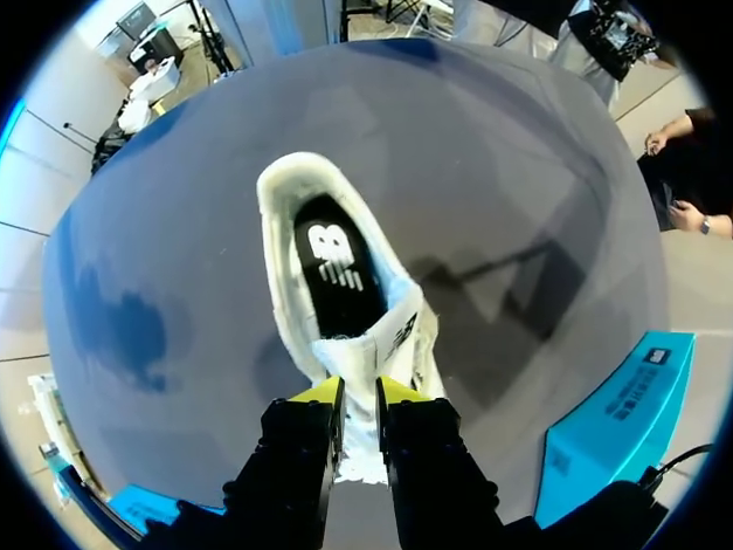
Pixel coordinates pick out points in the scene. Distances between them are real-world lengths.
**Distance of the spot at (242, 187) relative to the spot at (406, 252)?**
190 mm

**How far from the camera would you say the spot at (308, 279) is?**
195 mm

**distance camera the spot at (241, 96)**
251 mm

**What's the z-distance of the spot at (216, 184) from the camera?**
236 mm

